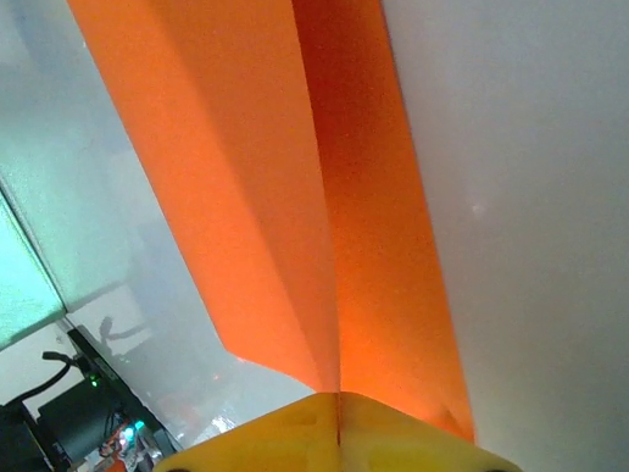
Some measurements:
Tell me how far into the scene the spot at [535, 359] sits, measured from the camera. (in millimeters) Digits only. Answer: 67
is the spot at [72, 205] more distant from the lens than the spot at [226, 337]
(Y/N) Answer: Y
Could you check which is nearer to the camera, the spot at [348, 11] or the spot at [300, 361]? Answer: spot at [348, 11]
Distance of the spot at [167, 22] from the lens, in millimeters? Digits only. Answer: 97
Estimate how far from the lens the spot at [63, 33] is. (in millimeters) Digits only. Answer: 142
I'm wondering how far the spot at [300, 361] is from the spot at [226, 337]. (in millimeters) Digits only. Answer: 42
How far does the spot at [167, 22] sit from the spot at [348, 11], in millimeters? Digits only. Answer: 50
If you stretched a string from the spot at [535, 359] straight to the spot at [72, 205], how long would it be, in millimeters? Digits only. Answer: 236
